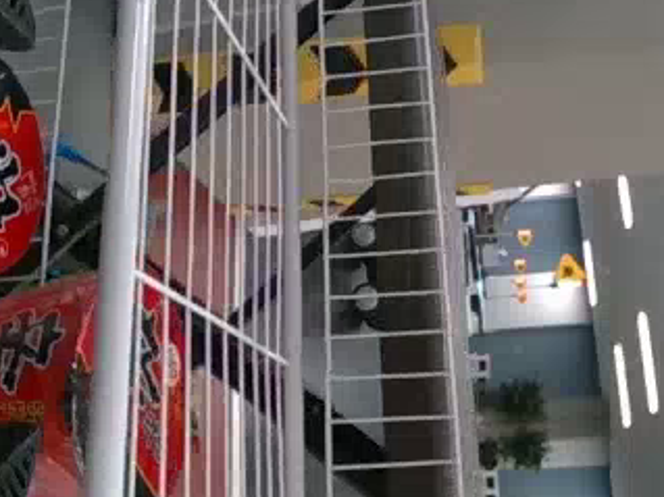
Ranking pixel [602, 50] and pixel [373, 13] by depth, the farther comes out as pixel [602, 50].
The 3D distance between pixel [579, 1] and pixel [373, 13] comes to 122 centimeters.
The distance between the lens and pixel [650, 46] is 163 centimeters.
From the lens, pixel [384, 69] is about 59 centimeters away.
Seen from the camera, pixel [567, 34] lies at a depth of 165 centimeters.
